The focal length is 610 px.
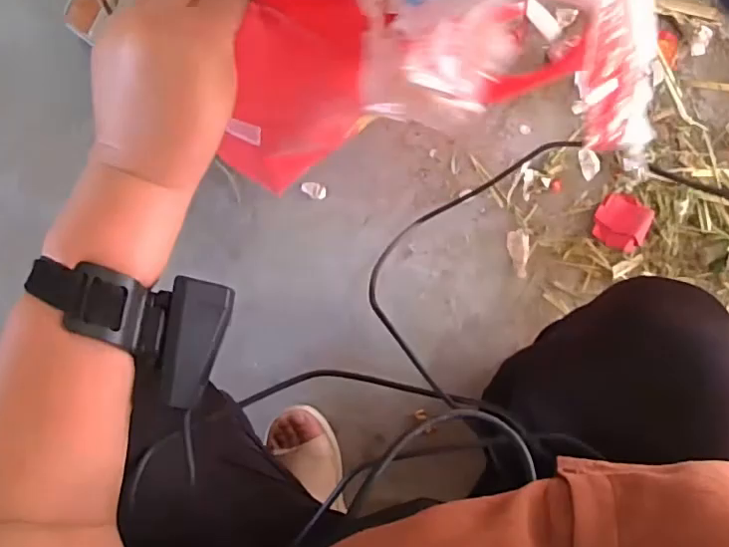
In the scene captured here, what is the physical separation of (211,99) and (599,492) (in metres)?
0.262

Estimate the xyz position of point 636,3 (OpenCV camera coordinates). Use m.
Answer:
(0.123, -0.120, 0.239)

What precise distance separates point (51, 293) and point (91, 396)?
0.173 feet

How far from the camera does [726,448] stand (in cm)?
36.4

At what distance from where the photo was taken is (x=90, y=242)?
28.0 cm

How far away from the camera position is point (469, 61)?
14.64 inches

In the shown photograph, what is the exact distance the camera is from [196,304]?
306 millimetres

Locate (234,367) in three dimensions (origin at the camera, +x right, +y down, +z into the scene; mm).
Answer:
(-162, 120, 750)

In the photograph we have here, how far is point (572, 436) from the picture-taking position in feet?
1.215

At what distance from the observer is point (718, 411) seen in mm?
350

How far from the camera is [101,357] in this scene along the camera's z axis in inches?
10.83

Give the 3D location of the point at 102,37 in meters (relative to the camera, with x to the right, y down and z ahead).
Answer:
(-0.138, -0.113, 0.278)

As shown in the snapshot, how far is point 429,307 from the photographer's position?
29.92 inches

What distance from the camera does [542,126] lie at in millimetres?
725
